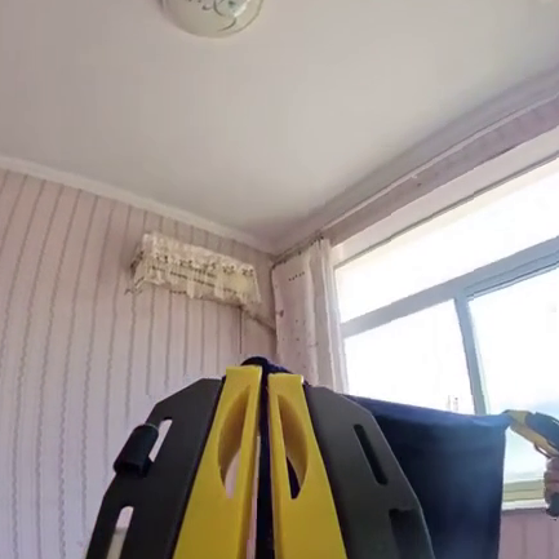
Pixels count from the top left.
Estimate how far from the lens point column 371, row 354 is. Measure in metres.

Somewhere near 3.155 metres.

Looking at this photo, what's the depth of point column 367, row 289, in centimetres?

It's 344.7 centimetres away.

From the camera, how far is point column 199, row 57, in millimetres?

Somewhere near 1970 millimetres.

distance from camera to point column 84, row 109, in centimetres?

215.0 centimetres or so.

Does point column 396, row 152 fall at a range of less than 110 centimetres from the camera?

No.

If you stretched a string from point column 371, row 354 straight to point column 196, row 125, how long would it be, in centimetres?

My estimate is 233.4 centimetres.

